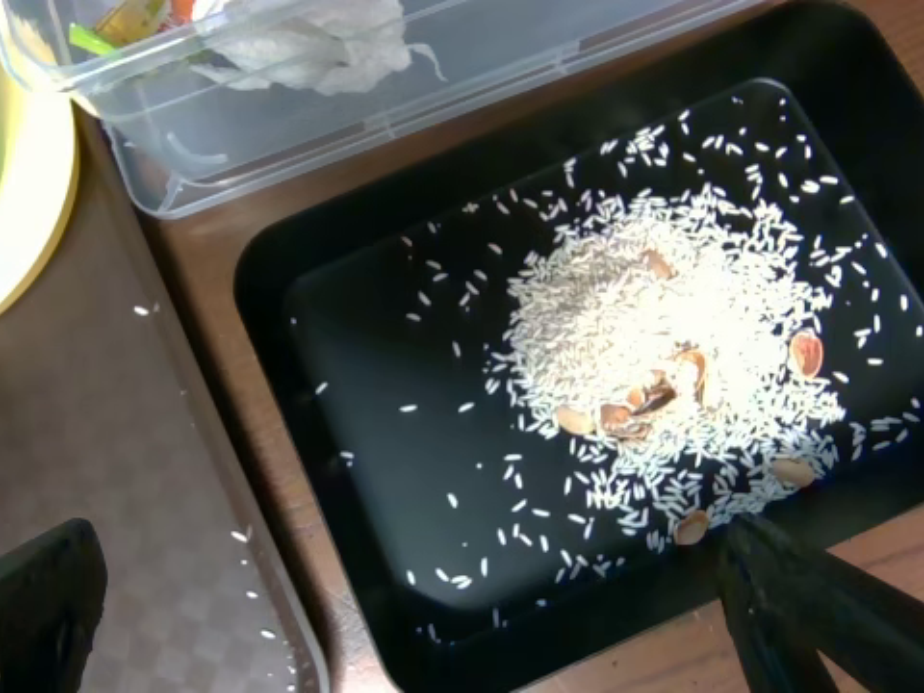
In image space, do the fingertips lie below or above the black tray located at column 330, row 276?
Below.
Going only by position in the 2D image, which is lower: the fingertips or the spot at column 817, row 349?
The fingertips.
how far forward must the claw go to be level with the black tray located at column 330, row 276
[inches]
7.5 inches.
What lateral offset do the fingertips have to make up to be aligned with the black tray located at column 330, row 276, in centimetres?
3.1 centimetres left.
